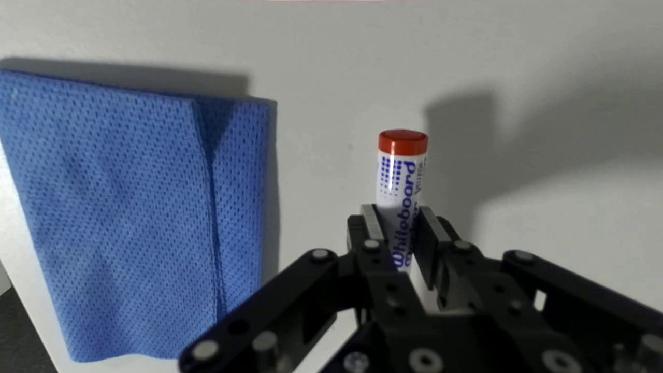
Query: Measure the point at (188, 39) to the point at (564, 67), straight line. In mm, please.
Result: 164 mm
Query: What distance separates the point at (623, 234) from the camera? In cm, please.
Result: 19.6 cm
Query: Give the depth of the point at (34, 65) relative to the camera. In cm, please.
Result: 17.9 cm
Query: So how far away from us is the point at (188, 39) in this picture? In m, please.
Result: 0.169 m
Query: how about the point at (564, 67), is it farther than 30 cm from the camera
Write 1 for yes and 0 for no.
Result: 0
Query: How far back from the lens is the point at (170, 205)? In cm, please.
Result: 20.1 cm
